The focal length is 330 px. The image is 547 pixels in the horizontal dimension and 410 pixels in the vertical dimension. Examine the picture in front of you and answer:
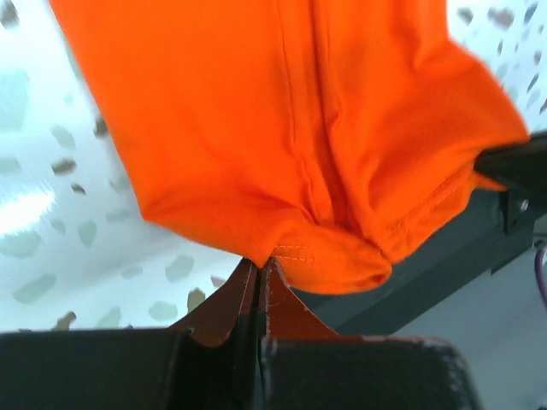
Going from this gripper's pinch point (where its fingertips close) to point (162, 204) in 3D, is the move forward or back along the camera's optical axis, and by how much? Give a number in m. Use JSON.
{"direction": "forward", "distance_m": 0.023}

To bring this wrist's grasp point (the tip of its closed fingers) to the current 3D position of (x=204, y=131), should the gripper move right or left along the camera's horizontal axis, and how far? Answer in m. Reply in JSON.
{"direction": "left", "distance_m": 0.031}

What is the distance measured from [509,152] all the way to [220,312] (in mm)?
167

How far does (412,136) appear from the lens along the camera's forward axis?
0.637 feet

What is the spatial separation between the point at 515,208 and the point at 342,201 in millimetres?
229

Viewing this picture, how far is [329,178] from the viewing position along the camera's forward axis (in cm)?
20.2

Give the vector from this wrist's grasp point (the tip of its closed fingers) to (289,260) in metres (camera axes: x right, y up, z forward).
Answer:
(0.013, 0.000, 0.007)

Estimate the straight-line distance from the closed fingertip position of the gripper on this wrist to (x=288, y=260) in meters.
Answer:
0.01

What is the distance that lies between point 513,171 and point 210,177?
0.519 feet

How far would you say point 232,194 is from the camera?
0.582 feet

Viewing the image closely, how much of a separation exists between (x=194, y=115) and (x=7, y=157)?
8.6 centimetres

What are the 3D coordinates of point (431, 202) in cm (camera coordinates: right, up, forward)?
(8.6, 0.3, 18.7)

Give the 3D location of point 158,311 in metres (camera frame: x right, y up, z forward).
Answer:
(-0.075, -0.065, 0.207)

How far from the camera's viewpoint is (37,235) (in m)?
0.16

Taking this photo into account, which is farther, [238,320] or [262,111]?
[262,111]

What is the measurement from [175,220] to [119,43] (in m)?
0.09

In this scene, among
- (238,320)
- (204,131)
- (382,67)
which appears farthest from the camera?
(382,67)

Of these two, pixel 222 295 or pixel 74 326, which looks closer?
pixel 222 295

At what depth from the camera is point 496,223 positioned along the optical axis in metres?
0.33

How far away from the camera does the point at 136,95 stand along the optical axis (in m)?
0.16

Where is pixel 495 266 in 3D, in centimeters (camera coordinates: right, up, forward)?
(22.9, -6.3, 35.0)

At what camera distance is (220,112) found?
0.579 ft

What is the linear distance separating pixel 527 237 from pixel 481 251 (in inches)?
2.93

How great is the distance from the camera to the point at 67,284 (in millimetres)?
178

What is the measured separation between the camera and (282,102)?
0.19 meters

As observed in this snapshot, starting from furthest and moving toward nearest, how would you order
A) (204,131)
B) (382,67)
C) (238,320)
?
(382,67) > (204,131) > (238,320)

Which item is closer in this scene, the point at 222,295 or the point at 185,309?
the point at 222,295
